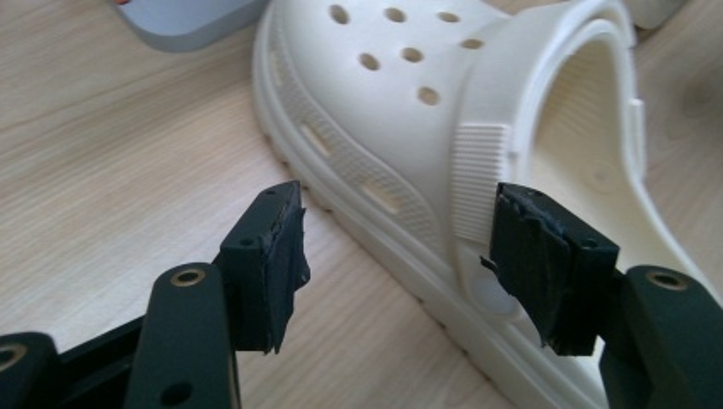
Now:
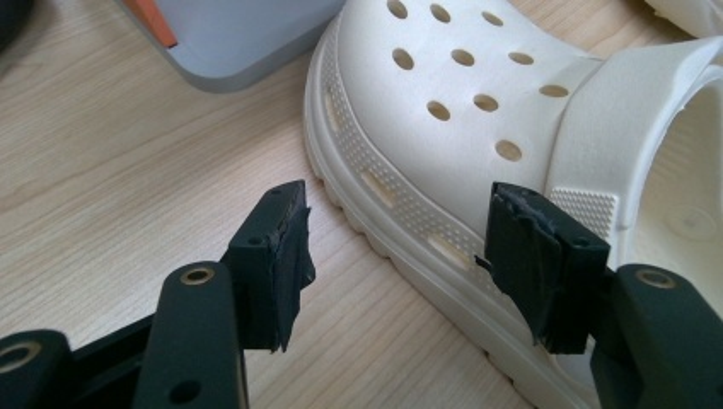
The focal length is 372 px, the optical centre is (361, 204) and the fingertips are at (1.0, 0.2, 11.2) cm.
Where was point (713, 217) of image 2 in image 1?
[617, 169]
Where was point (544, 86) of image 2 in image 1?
[465, 40]
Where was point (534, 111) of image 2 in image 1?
[453, 62]
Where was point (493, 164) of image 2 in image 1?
[415, 109]
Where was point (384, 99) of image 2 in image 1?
[320, 51]
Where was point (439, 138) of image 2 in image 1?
[368, 87]
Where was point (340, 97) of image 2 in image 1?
[281, 51]
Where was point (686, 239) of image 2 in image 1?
[598, 192]
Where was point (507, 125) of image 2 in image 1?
[429, 74]
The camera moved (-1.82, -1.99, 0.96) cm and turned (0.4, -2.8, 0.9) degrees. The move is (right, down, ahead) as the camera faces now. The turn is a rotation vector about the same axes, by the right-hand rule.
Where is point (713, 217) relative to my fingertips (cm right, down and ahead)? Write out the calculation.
Same point in image 1: (617, 169)
Lens distortion: small
Without the rotation = (617, 169) rotated by (-0.4, 2.8, -0.9) degrees = (644, 166)
Disparity in x = 644 - 713 = -69 px
Pixels from centre = 644 - 361 = 283 px
Depth = (focal length * move right - pixels from centre * move ahead) / disparity = (372 * (-1.82) - 283 * 0.96) / (-69) = (-677.04 - 271.68) / (-69) = -948.72 / (-69) = 13.7 cm
Right of the camera = (x - centre x) * depth / focal length = (713 - 361) * 13.7 / 372 = 13.0 cm
Down from the camera = (y - centre y) * depth / focal length = (217 - 204) * 13.7 / 372 = 0.5 cm
From the fingertips = (right, down, depth) - fingertips = (13.0, 0.5, 13.7) - (1.0, 0.2, 11.2) = (12.0, 0.3, 2.5) cm
Between the fingers? no
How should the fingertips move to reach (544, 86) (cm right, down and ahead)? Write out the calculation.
Same point in image 1: (465, 40)
Lens distortion: small
Without the rotation = (465, 40) rotated by (-0.4, 2.8, -0.9) degrees = (482, 39)
Disparity in x = 482 - 544 = -62 px
Pixels from centre = 482 - 361 = 121 px
Depth = (focal length * move right - pixels from centre * move ahead) / disparity = (372 * (-1.82) - 121 * 0.96) / (-62) = (-677.04 - 116.16) / (-62) = -793.2 / (-62) = 12.8 cm
Right of the camera = (x - centre x) * depth / focal length = (544 - 361) * 12.8 / 372 = 6.3 cm
Down from the camera = (y - centre y) * depth / focal length = (86 - 204) * 12.8 / 372 = -4.1 cm
From the fingertips = (right, down, depth) - fingertips = (6.3, -4.1, 12.8) - (1.0, 0.2, 11.2) = (5.3, -4.3, 1.6) cm
Between the fingers? no
